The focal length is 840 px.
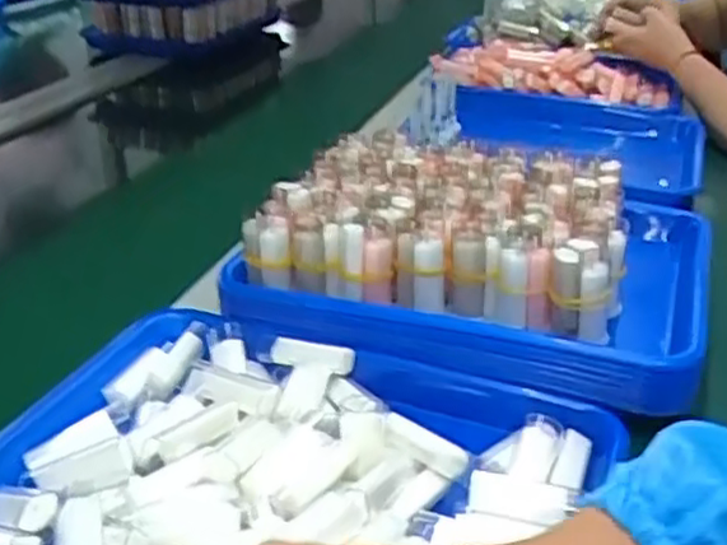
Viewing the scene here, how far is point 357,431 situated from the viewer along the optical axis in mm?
462

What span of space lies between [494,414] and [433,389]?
0.146ft

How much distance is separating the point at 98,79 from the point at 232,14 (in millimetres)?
301

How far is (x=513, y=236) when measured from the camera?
1.789ft

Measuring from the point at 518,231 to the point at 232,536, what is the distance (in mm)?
264

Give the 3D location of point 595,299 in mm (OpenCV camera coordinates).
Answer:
(144, 17, 518)

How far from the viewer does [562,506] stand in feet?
1.394

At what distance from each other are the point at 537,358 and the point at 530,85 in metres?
0.606

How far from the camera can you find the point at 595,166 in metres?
0.654

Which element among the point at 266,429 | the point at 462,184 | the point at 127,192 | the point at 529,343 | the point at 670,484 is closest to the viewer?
the point at 670,484

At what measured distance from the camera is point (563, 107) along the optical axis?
102.6 centimetres

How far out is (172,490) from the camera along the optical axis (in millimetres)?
424

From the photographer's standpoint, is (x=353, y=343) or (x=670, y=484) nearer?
(x=670, y=484)

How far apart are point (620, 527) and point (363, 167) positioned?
16.57 inches

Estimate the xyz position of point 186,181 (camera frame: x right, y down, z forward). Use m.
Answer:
(-0.309, -0.159, 1.480)

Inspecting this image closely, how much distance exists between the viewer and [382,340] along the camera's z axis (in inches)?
21.45

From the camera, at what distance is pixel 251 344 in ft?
1.829

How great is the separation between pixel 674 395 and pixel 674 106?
609 mm

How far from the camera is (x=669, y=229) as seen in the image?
66.3 centimetres

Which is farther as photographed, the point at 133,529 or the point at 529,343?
the point at 529,343

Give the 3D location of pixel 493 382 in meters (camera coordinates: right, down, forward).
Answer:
(0.082, 0.069, 0.527)

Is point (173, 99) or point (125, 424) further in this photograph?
point (173, 99)

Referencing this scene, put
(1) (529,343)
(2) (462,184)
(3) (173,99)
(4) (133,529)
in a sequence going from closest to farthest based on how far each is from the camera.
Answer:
1. (4) (133,529)
2. (1) (529,343)
3. (2) (462,184)
4. (3) (173,99)
